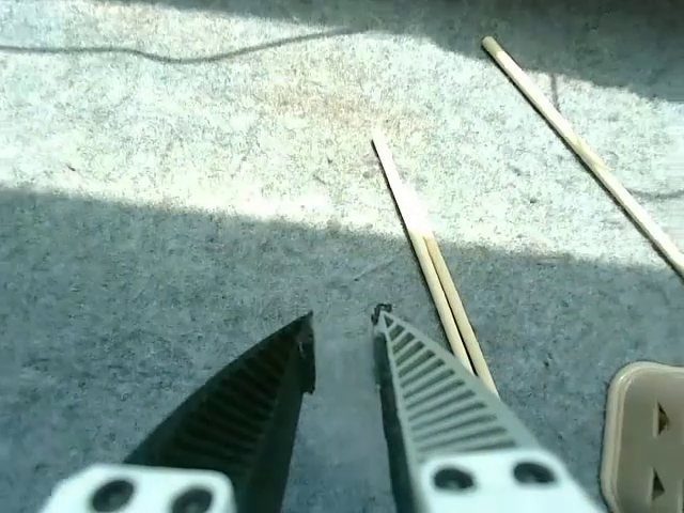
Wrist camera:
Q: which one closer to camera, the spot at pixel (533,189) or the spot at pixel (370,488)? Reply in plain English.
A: Out of the spot at pixel (533,189) and the spot at pixel (370,488), closest to the camera is the spot at pixel (370,488).
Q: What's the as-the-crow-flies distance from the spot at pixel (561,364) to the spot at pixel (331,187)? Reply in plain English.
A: Measured point to point, the spot at pixel (561,364) and the spot at pixel (331,187) are 13.8 cm apart.
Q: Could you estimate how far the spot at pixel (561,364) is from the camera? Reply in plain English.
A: The distance from the camera to the spot at pixel (561,364) is 22.9 cm.
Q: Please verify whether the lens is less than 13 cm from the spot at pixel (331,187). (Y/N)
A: N
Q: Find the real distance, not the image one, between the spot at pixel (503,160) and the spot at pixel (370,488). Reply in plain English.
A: Measured in 3D, the distance from the spot at pixel (503,160) to the spot at pixel (370,488) is 16.9 cm.
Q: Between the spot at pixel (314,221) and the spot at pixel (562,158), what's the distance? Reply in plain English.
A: The distance from the spot at pixel (314,221) to the spot at pixel (562,158) is 13.2 cm.
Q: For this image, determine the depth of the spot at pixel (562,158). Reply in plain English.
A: Looking through the camera, the spot at pixel (562,158) is about 24.9 cm away.
